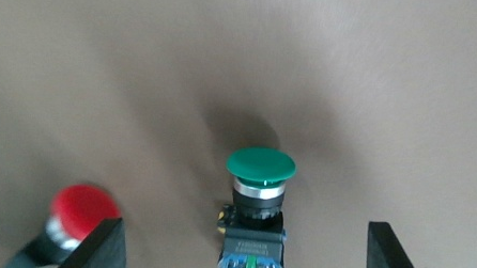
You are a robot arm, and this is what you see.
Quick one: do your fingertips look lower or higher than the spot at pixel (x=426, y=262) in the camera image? higher
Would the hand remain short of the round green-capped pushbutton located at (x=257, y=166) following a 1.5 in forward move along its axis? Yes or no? yes
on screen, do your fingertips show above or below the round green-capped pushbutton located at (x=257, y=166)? below
